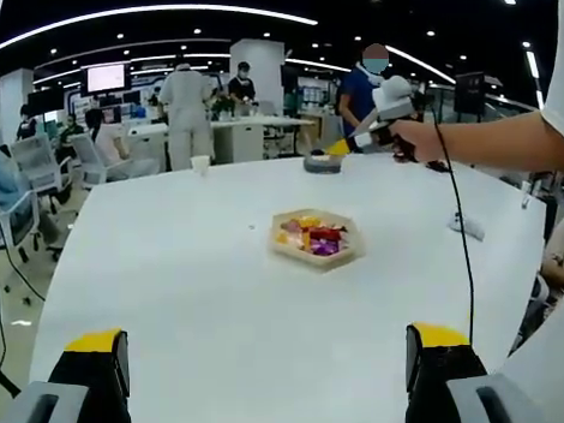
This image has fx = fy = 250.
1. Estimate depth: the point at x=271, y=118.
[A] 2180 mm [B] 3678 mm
[B] 3678 mm
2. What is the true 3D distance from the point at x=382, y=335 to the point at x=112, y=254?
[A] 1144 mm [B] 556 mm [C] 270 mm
[B] 556 mm
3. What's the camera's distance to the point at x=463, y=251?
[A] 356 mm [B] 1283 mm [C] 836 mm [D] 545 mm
[D] 545 mm
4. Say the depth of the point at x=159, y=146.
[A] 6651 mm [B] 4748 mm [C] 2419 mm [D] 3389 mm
[C] 2419 mm
